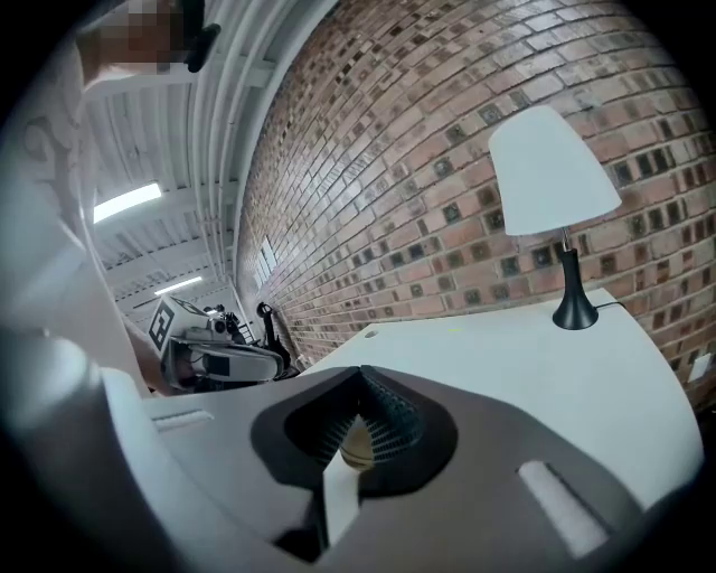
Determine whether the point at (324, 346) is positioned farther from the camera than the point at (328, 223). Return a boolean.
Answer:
true
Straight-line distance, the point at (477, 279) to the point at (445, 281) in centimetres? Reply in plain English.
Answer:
The estimated distance from the point at (445, 281) to the point at (477, 279) is 9.1 cm.
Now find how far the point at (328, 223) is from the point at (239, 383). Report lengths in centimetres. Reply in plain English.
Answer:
Between the point at (239, 383) and the point at (328, 223), the distance is 73.2 cm.
